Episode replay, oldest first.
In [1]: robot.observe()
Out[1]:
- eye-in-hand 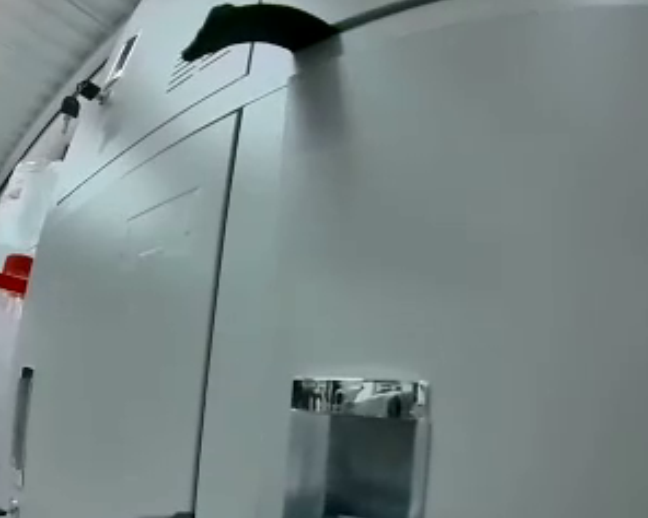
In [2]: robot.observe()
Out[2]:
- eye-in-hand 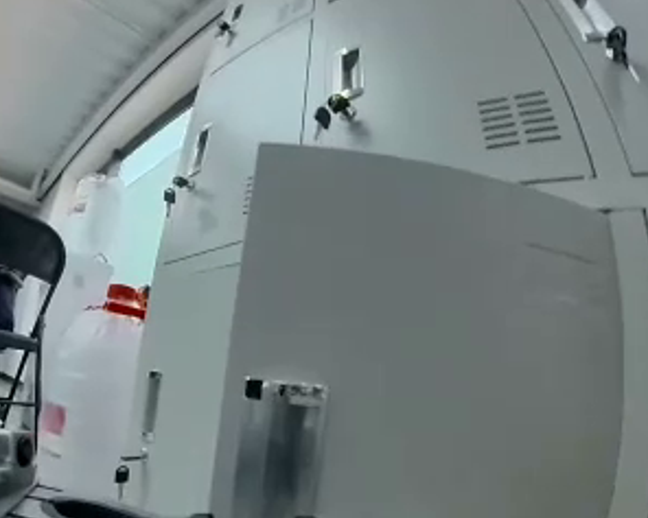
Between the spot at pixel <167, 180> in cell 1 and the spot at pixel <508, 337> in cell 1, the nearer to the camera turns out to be the spot at pixel <508, 337> in cell 1.
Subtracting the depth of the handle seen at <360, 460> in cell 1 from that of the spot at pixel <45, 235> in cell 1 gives 196 mm.
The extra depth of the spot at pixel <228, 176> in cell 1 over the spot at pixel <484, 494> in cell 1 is 94 mm.
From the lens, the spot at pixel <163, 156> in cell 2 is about 2651 mm away.
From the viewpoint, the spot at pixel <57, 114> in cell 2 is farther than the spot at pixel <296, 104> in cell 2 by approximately 2275 mm.
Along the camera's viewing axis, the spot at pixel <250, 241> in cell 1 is 139 mm out.
